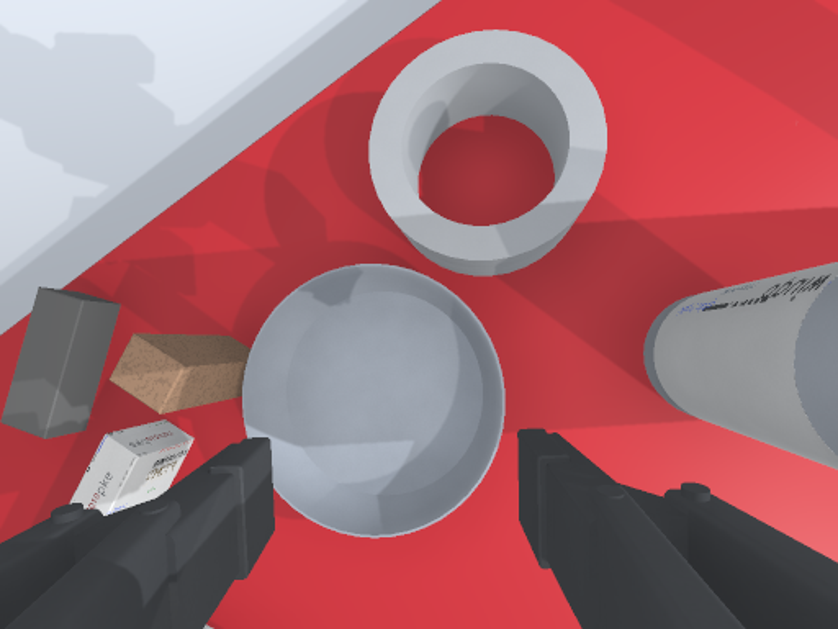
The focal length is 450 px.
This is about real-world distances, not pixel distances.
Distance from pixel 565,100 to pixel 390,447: 0.193 m
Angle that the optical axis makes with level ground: 80°
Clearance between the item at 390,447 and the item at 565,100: 0.010 m
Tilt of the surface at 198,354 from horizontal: 90°
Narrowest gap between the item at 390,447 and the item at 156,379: 0.004 m
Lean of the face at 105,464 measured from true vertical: 90°
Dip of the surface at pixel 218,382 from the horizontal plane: 90°
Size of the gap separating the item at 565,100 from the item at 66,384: 0.183 m
